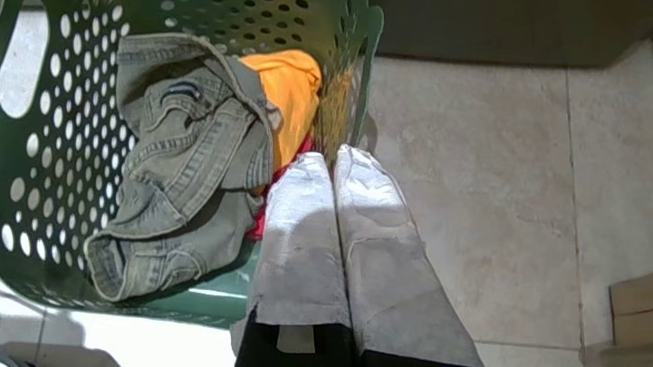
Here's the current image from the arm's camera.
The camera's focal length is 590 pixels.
Q1. Is it the point at (427, 187) or the point at (311, 64) that's farther from the camera?
A1. The point at (427, 187)

Q2. Is it the point at (544, 150) or the point at (46, 208) that's farther from the camera?
A2. The point at (544, 150)

Q3. Is it the point at (472, 35) or the point at (145, 291) that's farther from the camera?
A3. The point at (472, 35)

Q4. Quick one: depth of the point at (169, 224)?
A4. 0.628 metres

Q5. Find the distance between the point at (472, 35) and the point at (427, 187).
A5. 0.210 metres

